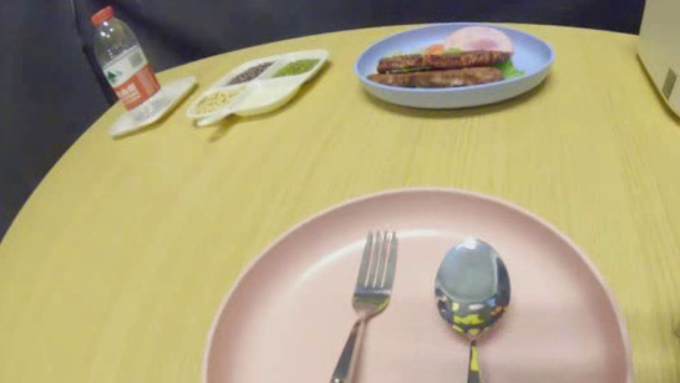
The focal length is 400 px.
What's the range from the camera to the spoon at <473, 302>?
15.9 centimetres or so.
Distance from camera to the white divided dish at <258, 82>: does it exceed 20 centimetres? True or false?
true
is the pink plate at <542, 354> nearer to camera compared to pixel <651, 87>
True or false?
true
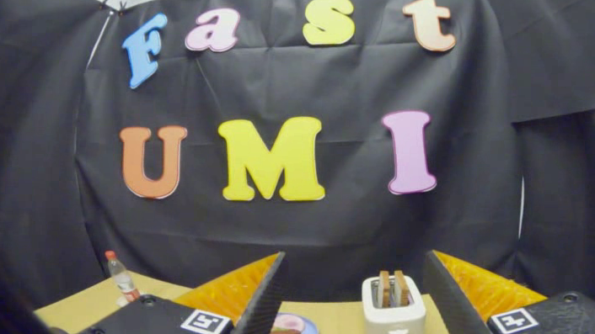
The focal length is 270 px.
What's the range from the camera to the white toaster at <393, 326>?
38.4 centimetres or so.
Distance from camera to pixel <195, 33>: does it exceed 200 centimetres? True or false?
false
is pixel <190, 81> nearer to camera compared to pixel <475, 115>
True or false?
false
